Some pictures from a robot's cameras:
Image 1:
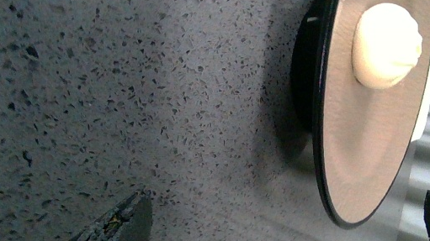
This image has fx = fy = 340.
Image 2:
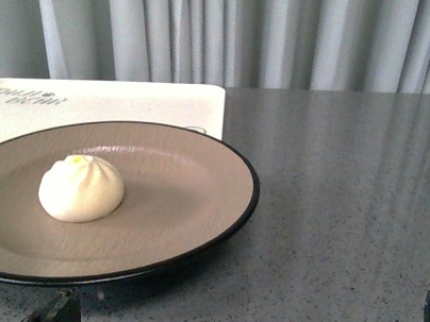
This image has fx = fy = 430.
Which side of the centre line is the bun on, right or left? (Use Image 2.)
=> left
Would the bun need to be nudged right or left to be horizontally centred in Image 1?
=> left
